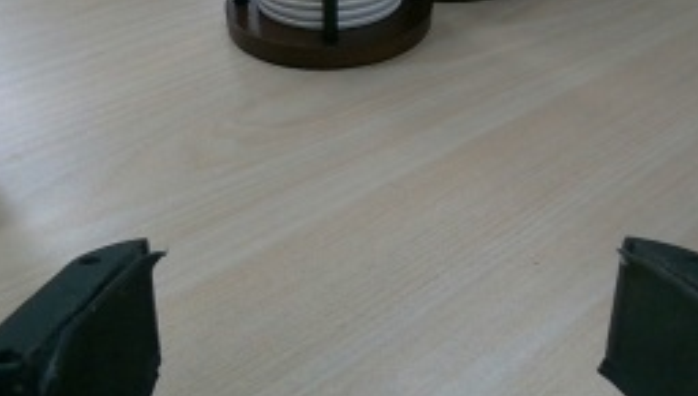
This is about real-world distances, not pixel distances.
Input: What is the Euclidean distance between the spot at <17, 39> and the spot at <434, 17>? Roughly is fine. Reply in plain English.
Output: I'd say 22 cm.
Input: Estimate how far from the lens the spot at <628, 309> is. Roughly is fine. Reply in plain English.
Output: Close to 9 cm.
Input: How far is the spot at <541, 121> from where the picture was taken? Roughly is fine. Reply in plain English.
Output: 25 cm.
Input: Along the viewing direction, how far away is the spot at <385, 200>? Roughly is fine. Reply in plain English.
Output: That's 21 cm.
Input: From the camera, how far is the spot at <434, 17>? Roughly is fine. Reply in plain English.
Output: It's 32 cm away.
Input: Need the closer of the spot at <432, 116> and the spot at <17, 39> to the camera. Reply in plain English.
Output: The nearer one is the spot at <432, 116>.
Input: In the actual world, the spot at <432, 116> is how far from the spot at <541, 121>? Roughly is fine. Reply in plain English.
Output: Looks like 5 cm.
